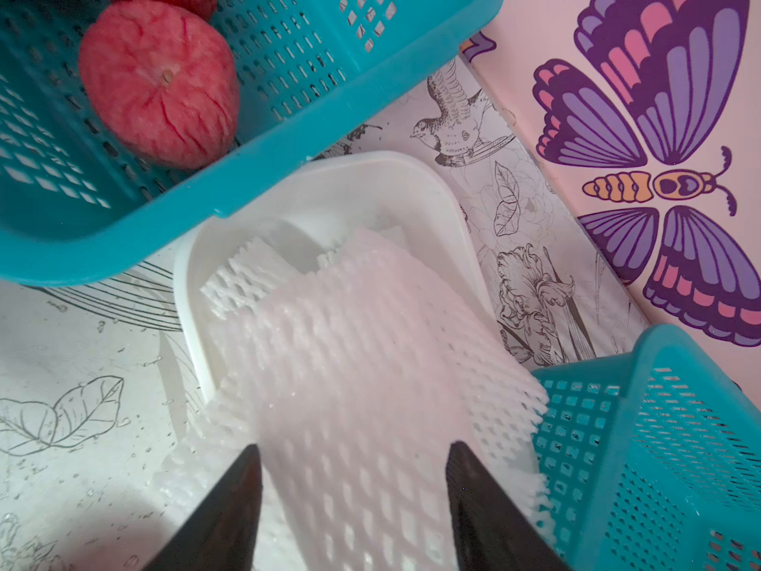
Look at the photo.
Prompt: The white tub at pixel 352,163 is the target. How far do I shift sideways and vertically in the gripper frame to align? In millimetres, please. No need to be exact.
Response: 3 mm to the left, 63 mm up

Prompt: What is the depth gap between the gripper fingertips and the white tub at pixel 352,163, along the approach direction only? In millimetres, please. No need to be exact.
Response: 121 mm

